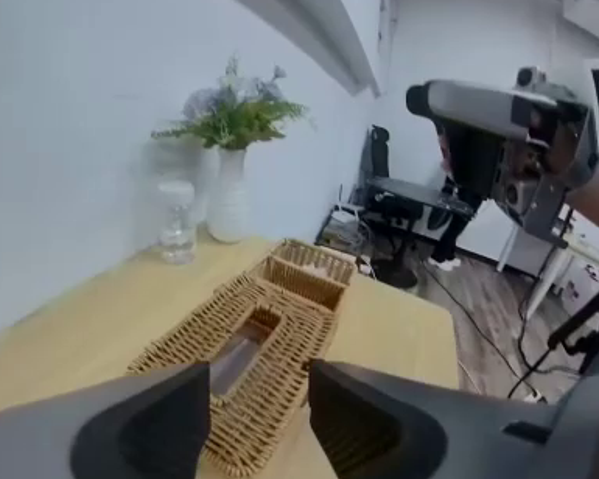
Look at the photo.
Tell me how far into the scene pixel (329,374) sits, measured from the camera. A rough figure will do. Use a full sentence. Pixel (329,374) is at a depth of 8 centimetres.
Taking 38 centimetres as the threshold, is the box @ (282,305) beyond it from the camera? No.
